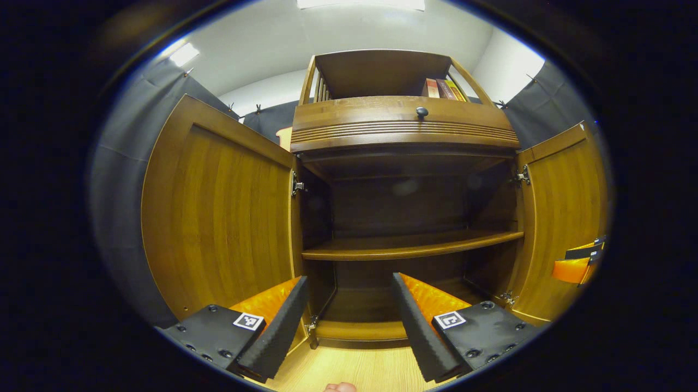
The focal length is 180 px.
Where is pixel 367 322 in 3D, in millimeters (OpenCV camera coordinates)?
(61, 444, 411)

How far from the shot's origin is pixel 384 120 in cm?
32.2

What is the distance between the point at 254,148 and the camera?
0.229 metres

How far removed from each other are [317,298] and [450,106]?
2.209 ft

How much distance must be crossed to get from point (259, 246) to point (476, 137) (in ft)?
1.569

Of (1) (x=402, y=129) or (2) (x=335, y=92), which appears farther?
(2) (x=335, y=92)

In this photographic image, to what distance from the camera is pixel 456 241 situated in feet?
1.072

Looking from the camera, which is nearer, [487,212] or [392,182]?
[487,212]

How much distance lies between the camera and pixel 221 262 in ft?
0.511

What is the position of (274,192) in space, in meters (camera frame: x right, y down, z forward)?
(-0.130, -0.010, 0.288)

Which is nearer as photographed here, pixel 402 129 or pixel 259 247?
pixel 259 247

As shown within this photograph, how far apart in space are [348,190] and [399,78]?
660 millimetres

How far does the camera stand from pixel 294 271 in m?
0.313

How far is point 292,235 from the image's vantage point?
328mm

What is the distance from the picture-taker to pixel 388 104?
330mm

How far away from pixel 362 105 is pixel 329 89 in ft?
1.810

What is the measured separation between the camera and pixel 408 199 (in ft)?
2.131
